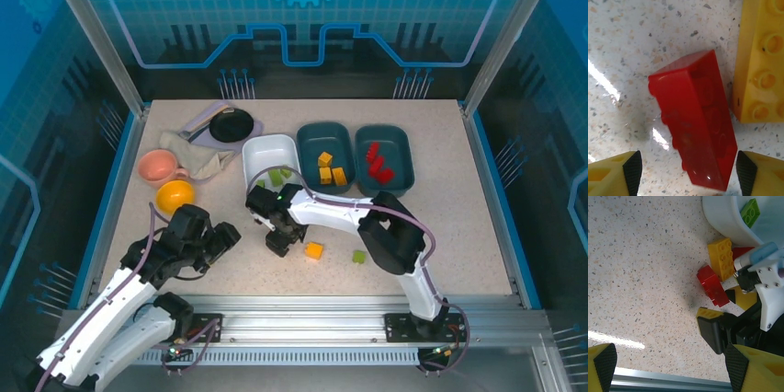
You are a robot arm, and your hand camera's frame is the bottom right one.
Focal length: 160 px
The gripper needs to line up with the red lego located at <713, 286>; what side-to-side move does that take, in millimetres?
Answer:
right by 61
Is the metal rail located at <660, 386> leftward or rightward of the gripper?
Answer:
left
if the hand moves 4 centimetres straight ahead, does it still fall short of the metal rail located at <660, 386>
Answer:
Yes
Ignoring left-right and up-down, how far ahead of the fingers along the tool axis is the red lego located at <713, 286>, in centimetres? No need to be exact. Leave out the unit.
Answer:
15
